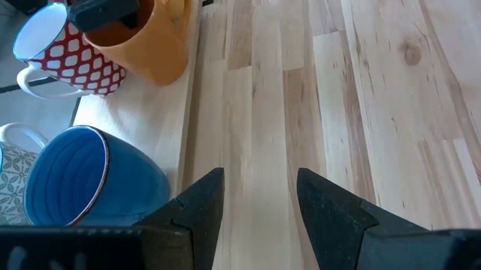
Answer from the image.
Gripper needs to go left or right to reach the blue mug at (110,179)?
left
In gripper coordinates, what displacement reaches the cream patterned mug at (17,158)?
22.6 cm left, then 4.3 cm down, then 11.3 cm forward
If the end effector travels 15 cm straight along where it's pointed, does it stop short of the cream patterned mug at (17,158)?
nope
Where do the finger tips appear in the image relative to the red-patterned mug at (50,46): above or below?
below
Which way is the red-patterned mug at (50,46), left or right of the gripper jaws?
left
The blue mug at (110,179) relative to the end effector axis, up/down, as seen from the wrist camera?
3.6 cm down
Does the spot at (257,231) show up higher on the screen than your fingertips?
nope
